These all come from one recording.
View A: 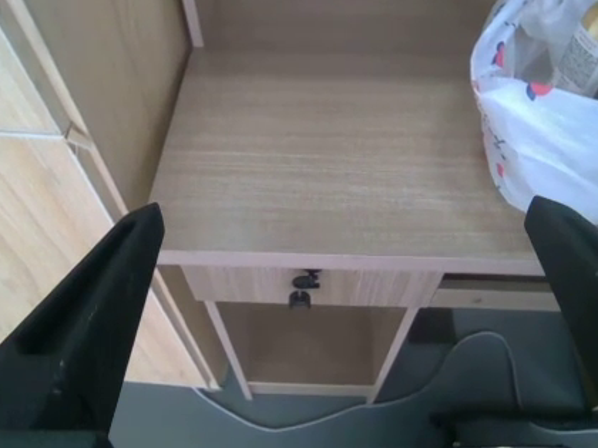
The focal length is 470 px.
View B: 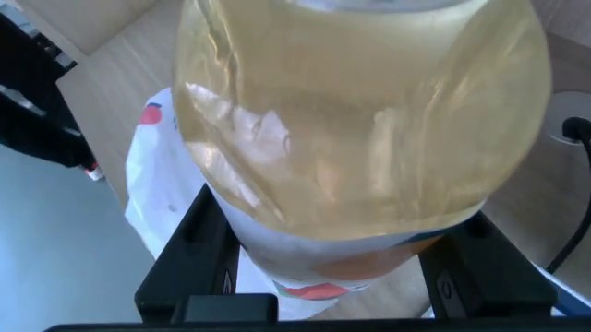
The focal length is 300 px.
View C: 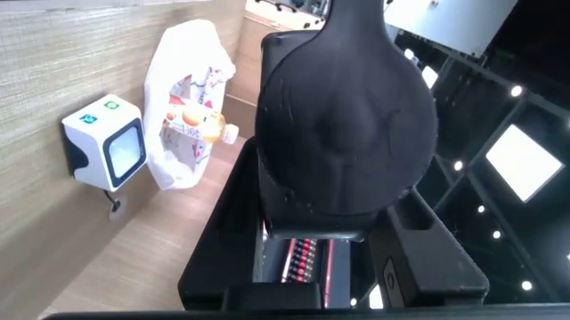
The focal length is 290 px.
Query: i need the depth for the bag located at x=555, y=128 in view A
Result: about 16.6 in
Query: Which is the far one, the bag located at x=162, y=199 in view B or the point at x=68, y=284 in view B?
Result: the point at x=68, y=284 in view B
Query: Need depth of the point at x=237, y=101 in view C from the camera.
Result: about 41.4 in
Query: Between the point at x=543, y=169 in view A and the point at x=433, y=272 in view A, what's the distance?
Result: about 5.4 in
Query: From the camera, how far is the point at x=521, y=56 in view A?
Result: about 24.8 in
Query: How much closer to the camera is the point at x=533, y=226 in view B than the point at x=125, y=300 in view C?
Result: 11.8 in
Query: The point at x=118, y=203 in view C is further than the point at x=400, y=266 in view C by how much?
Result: about 20.7 in
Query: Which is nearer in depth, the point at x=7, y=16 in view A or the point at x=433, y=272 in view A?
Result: the point at x=7, y=16 in view A
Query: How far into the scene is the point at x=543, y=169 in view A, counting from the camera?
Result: about 17.0 in
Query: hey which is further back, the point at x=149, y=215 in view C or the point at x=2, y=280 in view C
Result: the point at x=149, y=215 in view C
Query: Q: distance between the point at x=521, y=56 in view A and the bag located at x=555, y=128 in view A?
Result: about 10.1 in
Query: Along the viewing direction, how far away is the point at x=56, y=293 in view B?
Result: about 45.8 in
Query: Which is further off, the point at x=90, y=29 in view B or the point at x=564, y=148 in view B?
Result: the point at x=90, y=29 in view B
